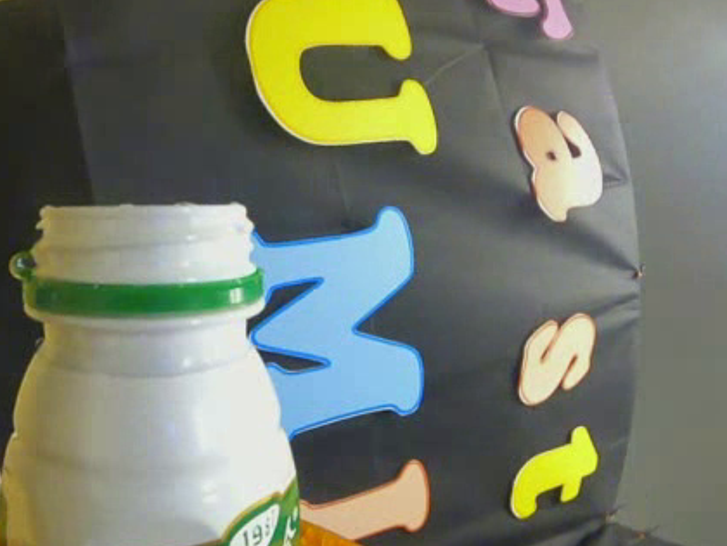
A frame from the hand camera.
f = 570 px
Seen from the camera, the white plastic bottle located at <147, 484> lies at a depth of 7.7 cm.
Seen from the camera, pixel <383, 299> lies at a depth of 89.7 cm.
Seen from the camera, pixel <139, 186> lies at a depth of 73.9 cm.
